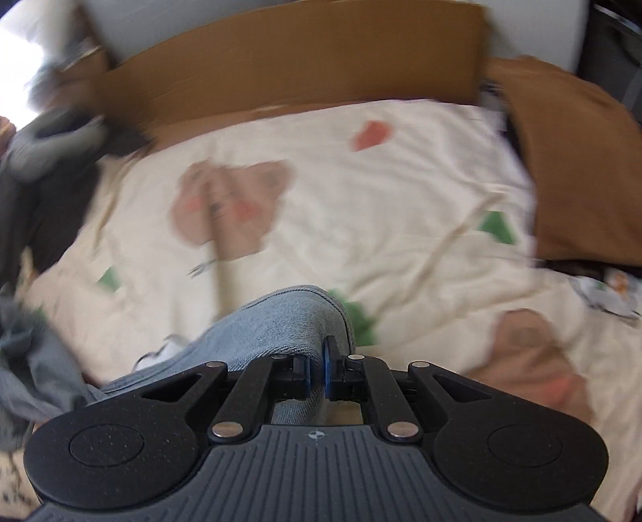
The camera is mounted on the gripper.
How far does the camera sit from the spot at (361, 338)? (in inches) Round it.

11 inches

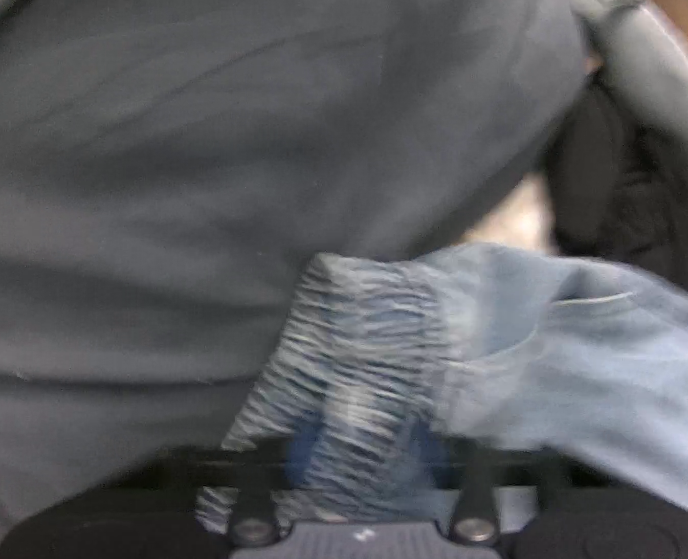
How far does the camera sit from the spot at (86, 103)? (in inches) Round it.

4 inches

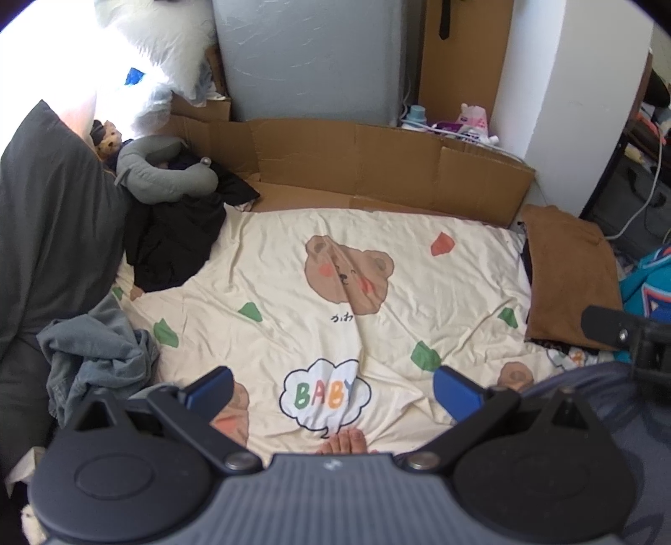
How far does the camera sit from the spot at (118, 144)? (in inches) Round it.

24 inches

